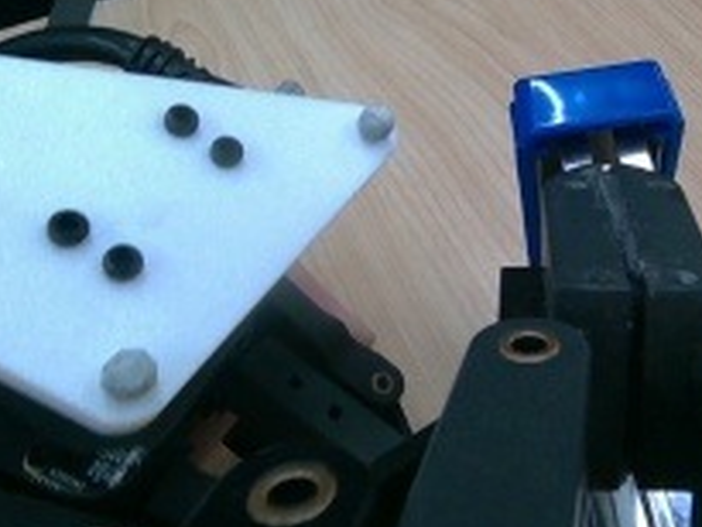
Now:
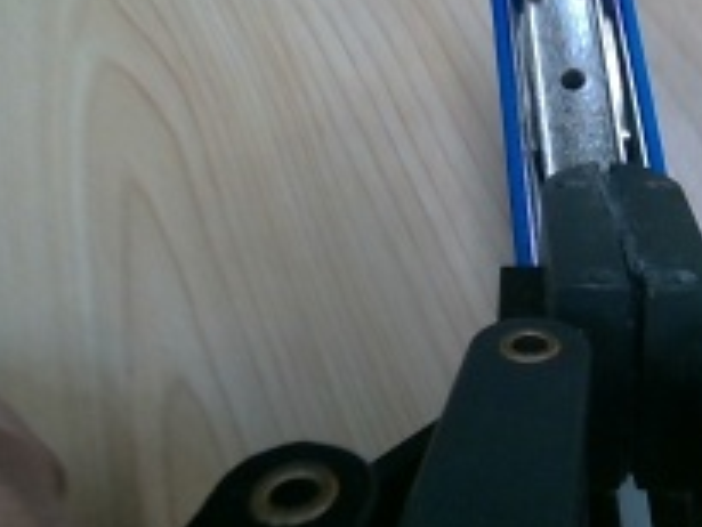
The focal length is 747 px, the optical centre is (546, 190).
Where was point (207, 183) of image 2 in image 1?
hidden
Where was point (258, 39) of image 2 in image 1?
hidden
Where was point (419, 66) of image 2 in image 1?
[444, 170]
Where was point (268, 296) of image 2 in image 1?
[359, 295]
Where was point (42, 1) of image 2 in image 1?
hidden
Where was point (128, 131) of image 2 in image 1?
hidden
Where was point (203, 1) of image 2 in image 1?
hidden
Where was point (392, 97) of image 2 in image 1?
[428, 187]
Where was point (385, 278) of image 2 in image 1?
[431, 282]
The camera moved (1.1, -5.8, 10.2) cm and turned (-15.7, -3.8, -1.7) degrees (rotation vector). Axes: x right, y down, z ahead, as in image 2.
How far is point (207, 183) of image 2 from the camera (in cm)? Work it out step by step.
Match in image 1: hidden, so can't triangulate
Depth by eye ≈ 16.7 cm
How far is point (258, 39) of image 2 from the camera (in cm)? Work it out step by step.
Match in image 1: hidden, so can't triangulate
Depth by eye ≈ 18.5 cm
